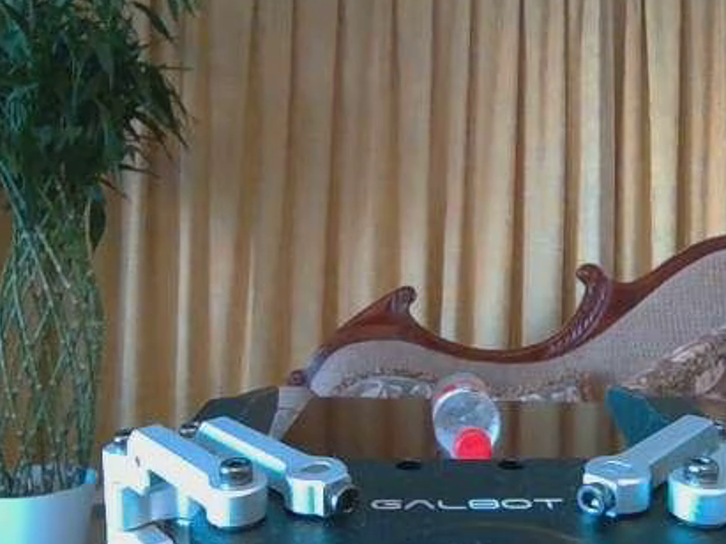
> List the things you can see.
A gripper, a clear bottle with a red cap, a carved wooden sofa, curtains and a potted plant.
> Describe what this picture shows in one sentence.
A robot gripper marked GALBOT faces a clear bottle with a red cap, with a carved wooden sofa, tan curtains and a potted plant around it.
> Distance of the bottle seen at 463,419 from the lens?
approx. 0.68 m
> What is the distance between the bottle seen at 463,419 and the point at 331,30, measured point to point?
approx. 2.23 m
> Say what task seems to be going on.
Possibly reaching for a bottle
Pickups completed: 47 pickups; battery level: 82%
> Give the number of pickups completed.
47 pickups
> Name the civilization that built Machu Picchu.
The Inca civilization built Machu Picchu.
